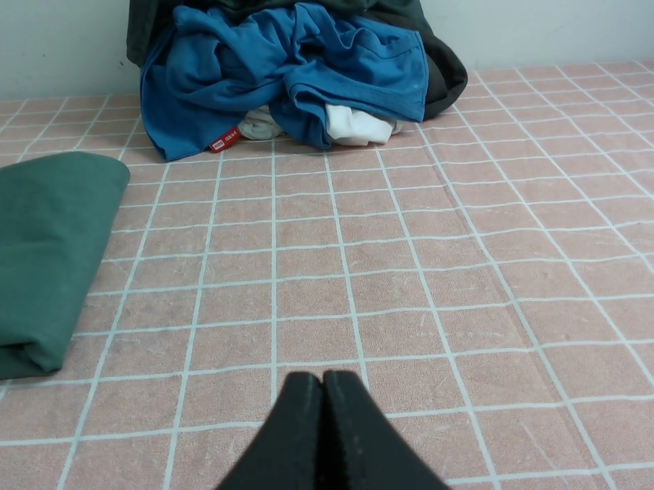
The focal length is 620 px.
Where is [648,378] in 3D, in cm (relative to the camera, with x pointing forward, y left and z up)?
(32.4, -16.4, -6.9)

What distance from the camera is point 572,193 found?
49.1cm

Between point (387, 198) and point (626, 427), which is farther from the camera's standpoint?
point (387, 198)

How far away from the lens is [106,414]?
0.32 m

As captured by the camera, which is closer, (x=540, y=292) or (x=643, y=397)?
(x=643, y=397)

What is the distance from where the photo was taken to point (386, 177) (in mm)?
527

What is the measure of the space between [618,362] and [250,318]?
206mm

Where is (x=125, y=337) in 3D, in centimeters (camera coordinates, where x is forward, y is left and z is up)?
(36.6, 12.1, -5.5)

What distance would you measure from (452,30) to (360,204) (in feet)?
1.15

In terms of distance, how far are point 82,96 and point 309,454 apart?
2.455 feet

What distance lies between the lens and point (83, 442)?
30.0 centimetres

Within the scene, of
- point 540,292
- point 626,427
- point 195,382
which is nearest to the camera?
point 626,427

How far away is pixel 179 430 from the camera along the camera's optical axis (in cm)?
30.5

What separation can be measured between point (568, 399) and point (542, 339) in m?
0.04

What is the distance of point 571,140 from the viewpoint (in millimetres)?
573

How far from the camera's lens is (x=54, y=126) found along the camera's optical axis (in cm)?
66.5

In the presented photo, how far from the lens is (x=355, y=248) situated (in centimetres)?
43.6

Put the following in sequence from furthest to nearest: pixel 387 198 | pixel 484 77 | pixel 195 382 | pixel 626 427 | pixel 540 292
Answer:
pixel 484 77 → pixel 387 198 → pixel 540 292 → pixel 195 382 → pixel 626 427

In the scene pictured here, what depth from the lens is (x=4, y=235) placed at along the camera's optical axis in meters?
0.40

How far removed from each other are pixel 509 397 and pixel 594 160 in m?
0.30

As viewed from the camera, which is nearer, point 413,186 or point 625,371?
point 625,371

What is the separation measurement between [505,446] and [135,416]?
182 millimetres

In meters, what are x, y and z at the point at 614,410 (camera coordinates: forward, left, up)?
(0.307, -0.139, -0.081)
